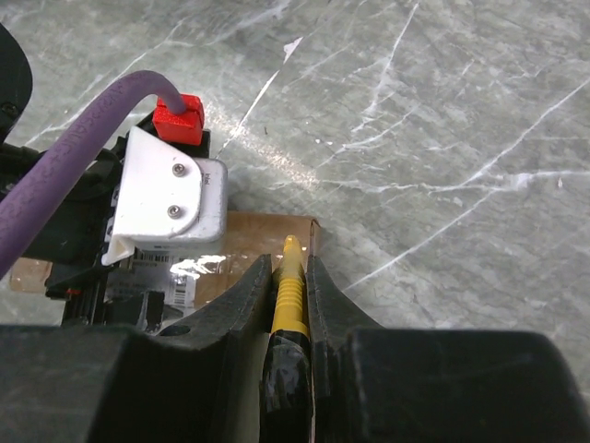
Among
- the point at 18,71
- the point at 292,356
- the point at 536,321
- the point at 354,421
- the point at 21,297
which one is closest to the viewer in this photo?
the point at 354,421

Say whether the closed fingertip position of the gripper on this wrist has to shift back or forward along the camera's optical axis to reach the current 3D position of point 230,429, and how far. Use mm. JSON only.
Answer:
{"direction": "back", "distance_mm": 77}

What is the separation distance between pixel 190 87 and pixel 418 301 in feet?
0.938

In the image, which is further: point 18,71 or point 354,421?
point 18,71

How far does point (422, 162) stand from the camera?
0.315 meters

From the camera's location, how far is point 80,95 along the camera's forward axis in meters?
0.355

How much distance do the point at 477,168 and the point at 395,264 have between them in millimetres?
108

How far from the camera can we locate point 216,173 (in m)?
0.165

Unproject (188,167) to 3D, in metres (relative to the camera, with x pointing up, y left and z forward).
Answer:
(0.023, 0.050, 0.160)

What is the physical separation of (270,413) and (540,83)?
0.347m

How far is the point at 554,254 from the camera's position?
29.9cm

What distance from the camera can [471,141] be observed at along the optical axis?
31.0 cm

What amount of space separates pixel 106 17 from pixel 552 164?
437 millimetres

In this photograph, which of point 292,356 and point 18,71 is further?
point 18,71

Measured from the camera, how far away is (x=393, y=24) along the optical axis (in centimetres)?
32.2

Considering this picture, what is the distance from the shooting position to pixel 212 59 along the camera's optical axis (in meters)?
0.341

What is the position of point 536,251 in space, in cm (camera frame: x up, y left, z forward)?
(-2.7, -19.7, 30.1)

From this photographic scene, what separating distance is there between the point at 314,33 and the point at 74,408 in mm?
355

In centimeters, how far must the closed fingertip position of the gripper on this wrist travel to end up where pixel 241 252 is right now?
11.3

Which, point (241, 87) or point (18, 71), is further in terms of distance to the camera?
point (241, 87)

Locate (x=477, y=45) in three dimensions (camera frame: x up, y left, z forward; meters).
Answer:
(0.151, -0.153, 0.313)

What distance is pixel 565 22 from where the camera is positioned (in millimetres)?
305

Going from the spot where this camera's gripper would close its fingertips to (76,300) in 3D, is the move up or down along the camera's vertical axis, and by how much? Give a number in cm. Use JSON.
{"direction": "down", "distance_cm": 3.3}

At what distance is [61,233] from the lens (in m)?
0.192

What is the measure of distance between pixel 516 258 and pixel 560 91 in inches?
5.76

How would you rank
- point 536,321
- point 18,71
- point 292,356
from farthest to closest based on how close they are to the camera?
point 536,321 → point 18,71 → point 292,356

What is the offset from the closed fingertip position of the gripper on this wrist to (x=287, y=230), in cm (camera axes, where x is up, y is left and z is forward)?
(1.1, 0.5, 10.5)
